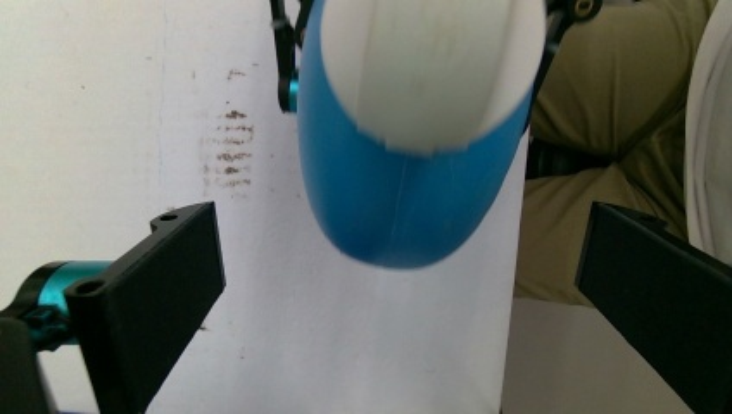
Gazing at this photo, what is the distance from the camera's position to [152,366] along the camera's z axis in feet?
0.23

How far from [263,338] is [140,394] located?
0.882 ft

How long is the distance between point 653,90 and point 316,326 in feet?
1.44

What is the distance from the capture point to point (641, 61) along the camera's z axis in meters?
0.41

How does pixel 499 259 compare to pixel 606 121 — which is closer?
pixel 499 259

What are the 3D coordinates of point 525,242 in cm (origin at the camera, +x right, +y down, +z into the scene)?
(18.9, 4.2, 44.4)

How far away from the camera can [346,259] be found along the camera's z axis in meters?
0.31

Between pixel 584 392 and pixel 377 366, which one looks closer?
pixel 377 366

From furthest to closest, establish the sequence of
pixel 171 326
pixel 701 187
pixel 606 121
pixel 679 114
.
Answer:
pixel 606 121
pixel 679 114
pixel 701 187
pixel 171 326

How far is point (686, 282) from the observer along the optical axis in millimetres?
68

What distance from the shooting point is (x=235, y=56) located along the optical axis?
0.996ft

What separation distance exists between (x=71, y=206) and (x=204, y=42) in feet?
0.58

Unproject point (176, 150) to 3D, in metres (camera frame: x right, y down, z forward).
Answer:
(-0.157, -0.047, 0.309)

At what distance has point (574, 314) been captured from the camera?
3.269 ft

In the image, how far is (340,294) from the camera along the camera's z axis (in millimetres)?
314

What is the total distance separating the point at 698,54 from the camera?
0.38 metres

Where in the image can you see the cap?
(432, 71)

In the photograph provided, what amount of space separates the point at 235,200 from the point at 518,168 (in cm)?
23.5
